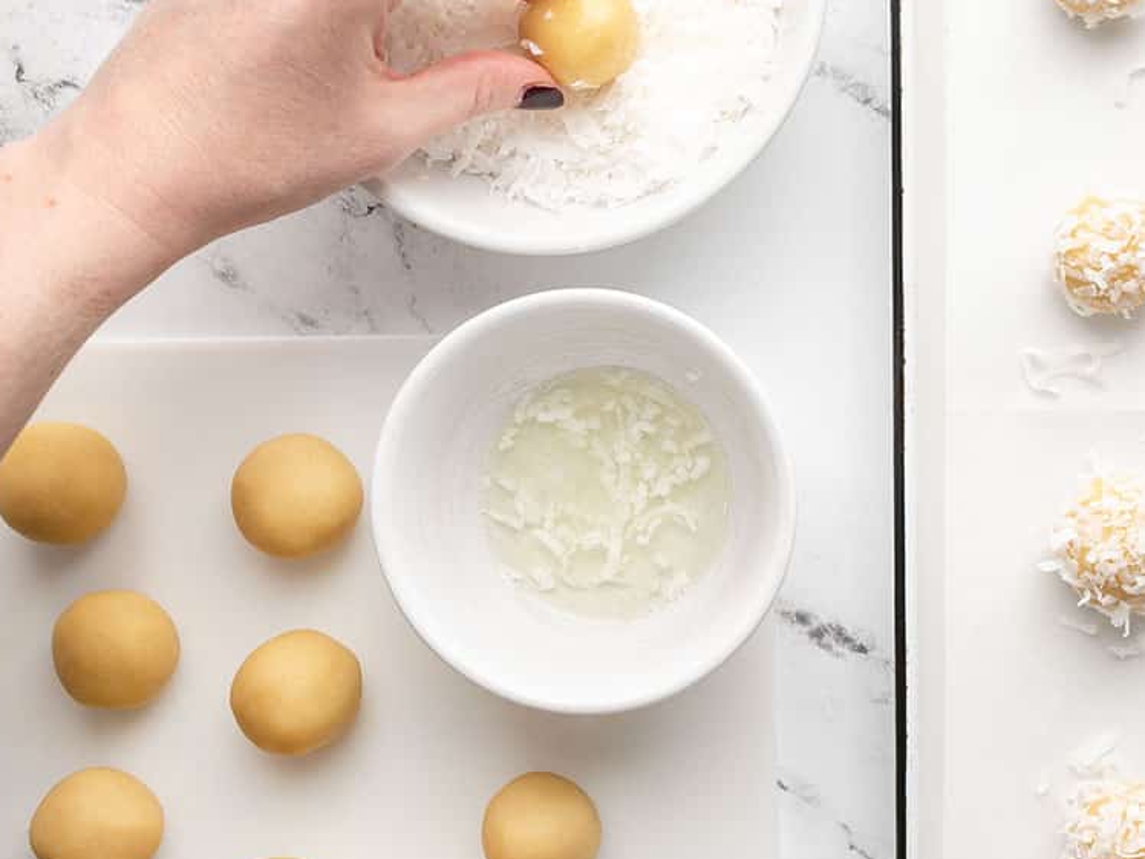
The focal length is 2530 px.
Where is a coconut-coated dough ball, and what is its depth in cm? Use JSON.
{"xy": [1122, 547], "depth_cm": 60.1}
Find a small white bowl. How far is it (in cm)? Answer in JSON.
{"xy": [455, 501], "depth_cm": 62.6}
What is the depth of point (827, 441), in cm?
64.1
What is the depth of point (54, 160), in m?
0.553
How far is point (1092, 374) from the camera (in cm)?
62.5
